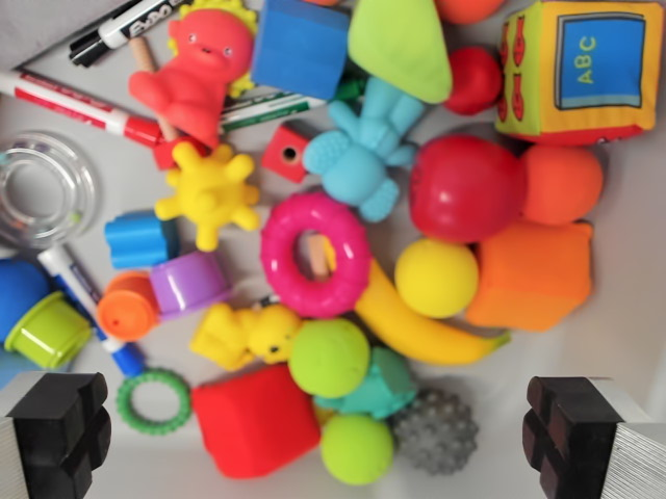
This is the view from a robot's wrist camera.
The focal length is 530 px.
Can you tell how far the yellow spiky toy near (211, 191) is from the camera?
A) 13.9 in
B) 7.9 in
A) 13.9 in
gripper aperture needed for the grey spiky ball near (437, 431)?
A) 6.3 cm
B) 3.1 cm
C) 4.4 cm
A) 6.3 cm
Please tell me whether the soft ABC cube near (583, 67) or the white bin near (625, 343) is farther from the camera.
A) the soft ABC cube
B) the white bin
B) the white bin
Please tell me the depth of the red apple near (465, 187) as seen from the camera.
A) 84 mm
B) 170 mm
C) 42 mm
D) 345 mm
D) 345 mm
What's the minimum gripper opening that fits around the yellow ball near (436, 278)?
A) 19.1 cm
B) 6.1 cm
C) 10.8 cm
B) 6.1 cm
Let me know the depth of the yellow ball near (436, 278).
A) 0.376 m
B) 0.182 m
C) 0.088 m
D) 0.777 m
A) 0.376 m
